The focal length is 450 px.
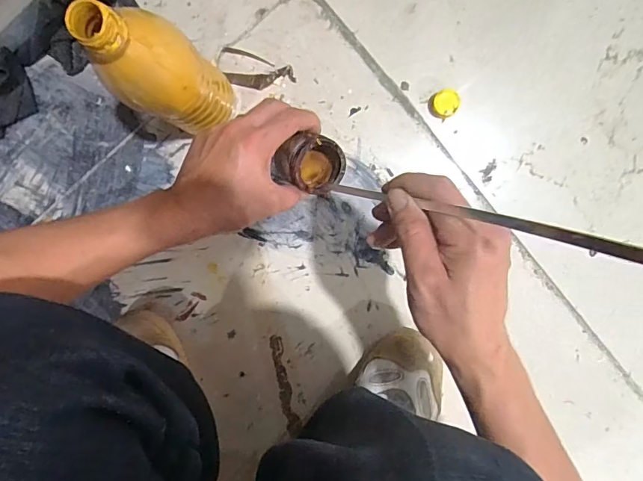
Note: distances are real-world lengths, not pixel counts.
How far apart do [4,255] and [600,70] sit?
1.931 feet

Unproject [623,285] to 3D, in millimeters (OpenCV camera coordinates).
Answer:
(348, 52, 520)

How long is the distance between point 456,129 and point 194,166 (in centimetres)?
29.9

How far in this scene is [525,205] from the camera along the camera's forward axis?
523 mm

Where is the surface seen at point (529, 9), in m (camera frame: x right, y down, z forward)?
(0.230, -0.255, 0.499)

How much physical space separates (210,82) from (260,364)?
1.094ft

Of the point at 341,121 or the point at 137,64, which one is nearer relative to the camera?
the point at 137,64

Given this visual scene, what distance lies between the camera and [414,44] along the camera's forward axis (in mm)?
511

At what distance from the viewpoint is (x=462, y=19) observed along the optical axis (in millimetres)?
504

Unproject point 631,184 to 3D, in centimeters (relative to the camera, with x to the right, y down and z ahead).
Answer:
(35.0, -6.4, 51.0)

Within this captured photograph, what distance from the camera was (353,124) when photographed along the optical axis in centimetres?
52.5

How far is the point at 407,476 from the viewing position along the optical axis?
157 mm

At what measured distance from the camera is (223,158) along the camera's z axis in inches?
14.89

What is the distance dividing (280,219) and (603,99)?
39.0 cm

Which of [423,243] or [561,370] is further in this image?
[561,370]

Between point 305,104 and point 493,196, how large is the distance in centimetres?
24.1

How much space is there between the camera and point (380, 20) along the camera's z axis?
50.8cm

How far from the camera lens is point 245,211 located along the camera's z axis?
385 millimetres

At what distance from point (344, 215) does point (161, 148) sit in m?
0.233

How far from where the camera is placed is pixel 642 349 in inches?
20.75
